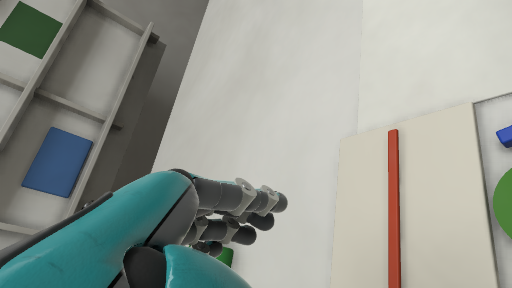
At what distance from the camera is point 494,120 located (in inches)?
9.76

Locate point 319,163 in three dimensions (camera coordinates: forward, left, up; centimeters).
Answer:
(38.9, -8.2, -2.5)

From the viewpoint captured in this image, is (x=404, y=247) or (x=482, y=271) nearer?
(x=482, y=271)

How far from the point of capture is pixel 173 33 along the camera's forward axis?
259.6 cm

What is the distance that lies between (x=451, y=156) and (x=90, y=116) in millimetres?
1499

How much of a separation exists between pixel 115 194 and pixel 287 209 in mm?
349

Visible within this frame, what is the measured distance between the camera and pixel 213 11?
1183 millimetres

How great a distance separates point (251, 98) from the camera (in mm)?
619

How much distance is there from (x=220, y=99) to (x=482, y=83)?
573 millimetres

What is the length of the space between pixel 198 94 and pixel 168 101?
1607 millimetres

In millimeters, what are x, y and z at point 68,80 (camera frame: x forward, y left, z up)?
(1423, 888, 301)

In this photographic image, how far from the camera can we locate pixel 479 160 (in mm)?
238

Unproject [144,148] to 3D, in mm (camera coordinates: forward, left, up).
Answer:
(2217, 823, -33)

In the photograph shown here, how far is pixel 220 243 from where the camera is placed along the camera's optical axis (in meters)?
0.14

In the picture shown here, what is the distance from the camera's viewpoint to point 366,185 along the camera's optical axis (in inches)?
12.25

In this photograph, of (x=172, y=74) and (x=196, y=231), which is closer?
(x=196, y=231)

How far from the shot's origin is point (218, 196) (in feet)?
0.32

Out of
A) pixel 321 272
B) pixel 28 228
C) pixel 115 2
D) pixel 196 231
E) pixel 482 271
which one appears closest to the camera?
pixel 196 231

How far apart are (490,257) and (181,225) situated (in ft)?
0.78

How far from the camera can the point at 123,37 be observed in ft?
5.37

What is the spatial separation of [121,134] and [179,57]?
1.27m

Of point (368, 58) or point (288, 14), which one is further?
point (288, 14)

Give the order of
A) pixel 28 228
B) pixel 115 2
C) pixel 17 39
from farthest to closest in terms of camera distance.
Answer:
pixel 115 2, pixel 17 39, pixel 28 228
